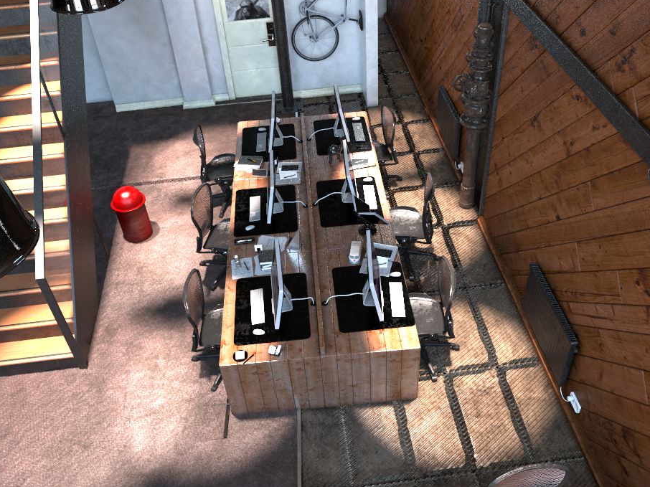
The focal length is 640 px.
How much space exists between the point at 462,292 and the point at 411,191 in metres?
1.91

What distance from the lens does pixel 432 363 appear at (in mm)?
6291

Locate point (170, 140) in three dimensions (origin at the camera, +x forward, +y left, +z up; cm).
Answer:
(970, 236, 157)

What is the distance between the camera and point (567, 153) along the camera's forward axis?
520 centimetres

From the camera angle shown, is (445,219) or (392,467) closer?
(392,467)

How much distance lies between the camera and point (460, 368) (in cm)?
623

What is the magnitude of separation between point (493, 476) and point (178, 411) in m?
2.90

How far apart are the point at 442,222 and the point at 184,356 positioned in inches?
138

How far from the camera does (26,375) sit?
254 inches

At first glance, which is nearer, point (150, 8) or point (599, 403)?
point (599, 403)

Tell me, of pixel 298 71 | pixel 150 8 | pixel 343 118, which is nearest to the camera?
pixel 343 118

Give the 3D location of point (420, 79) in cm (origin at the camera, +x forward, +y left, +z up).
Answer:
(1044, -157, 270)

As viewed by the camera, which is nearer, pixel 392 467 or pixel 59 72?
pixel 392 467

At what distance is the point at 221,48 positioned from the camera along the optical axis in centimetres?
999

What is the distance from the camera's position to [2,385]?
6384 mm

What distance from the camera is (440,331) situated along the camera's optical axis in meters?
5.96

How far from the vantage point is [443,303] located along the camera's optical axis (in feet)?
20.3

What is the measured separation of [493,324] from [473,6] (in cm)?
360

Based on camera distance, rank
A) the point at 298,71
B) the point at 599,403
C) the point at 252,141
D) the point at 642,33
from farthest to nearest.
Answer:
1. the point at 298,71
2. the point at 252,141
3. the point at 599,403
4. the point at 642,33

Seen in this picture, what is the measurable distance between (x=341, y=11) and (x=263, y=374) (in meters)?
6.26

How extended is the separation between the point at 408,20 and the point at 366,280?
6.50 meters

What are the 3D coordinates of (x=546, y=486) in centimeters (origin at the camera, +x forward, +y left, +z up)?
(442, -153, -168)

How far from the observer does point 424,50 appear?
9.87m
